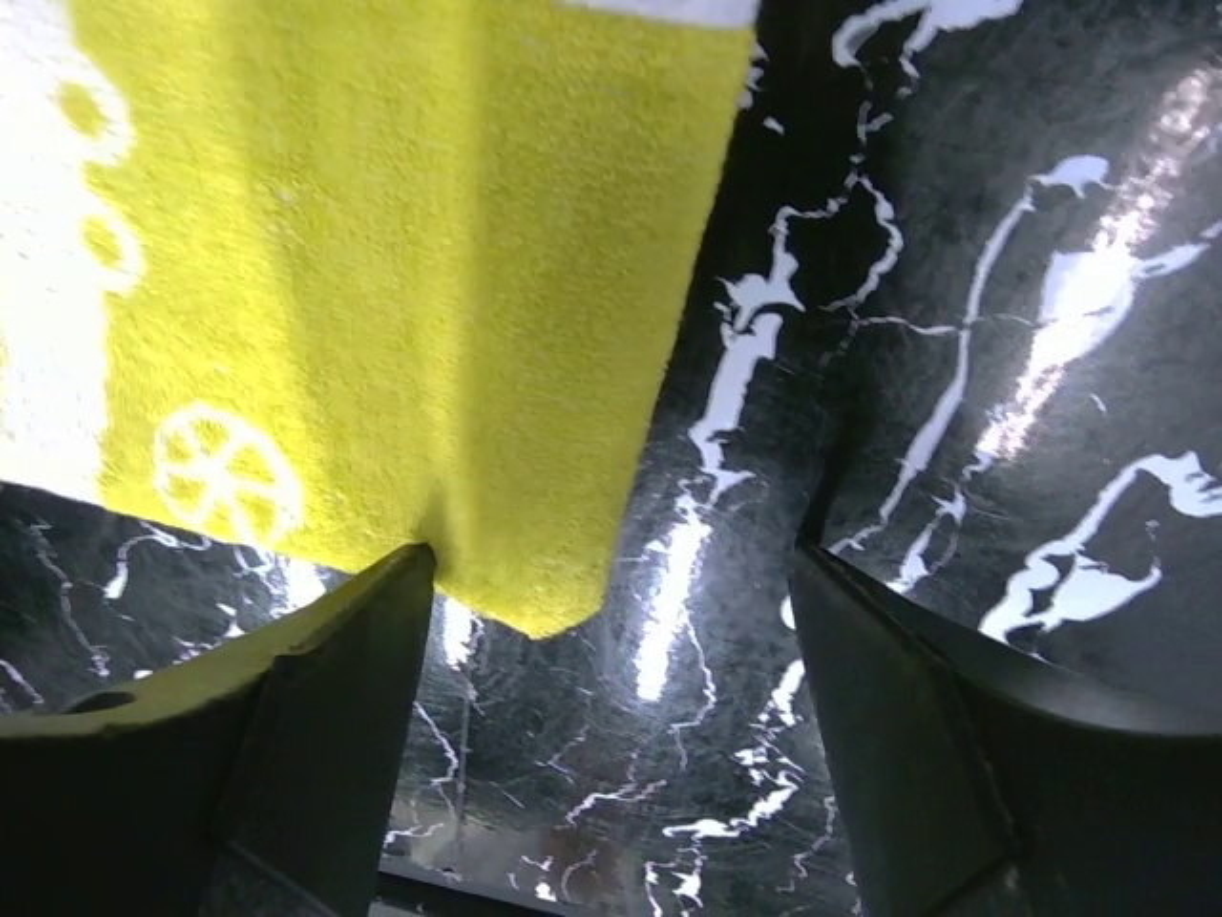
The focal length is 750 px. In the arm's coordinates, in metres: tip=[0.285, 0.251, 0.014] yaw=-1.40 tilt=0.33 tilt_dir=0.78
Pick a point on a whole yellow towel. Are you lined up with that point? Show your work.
Whole yellow towel: pixel (346, 258)
Where the gripper would land: (609, 564)
Offset right in the image: about -0.039 m
Offset up in the image: about 0.062 m
Image right, in the arm's axes = (cos(yaw), sin(yaw)) = (cos(-1.40), sin(-1.40)) = (0.170, -0.985)
Image up, in the arm's axes = (-sin(yaw), cos(yaw)) = (0.985, 0.170)
Move = offset right * image right + offset up * image up = -0.039 * (0.170, -0.985) + 0.062 * (0.985, 0.170) = (0.054, 0.049) m
New position = tip + move = (0.285, 0.251) + (0.054, 0.049) = (0.339, 0.300) m
Length of the move = sqrt(0.054^2 + 0.049^2) = 0.073 m
Lined up (within 0.02 m)? 0.073 >= 0.02, so no
